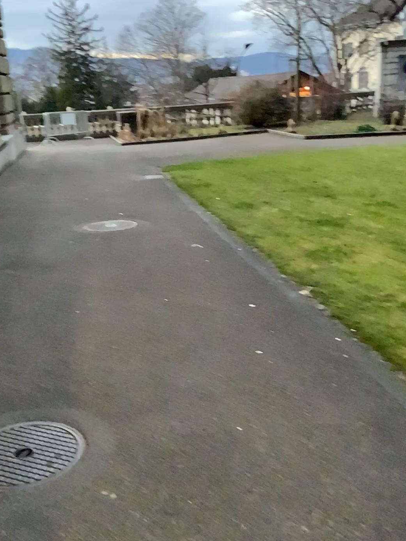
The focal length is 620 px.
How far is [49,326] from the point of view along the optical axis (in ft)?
13.7

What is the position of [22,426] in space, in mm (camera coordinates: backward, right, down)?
(-2936, -855, 741)

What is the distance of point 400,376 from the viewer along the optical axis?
3.33 metres

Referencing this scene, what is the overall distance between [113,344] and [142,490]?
4.93ft

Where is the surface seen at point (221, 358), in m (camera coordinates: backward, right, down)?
(-3.61, 0.11, 0.51)

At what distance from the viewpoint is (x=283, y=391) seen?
10.5 ft

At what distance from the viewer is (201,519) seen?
2.26 m

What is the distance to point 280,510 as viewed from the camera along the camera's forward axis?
2.30 m

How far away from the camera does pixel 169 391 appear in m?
3.25

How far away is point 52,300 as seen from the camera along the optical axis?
469cm

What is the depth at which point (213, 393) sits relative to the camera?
126 inches

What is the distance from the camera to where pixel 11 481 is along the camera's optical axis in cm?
253

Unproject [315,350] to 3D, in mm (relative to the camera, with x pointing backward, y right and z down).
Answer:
(-3695, 660, 469)
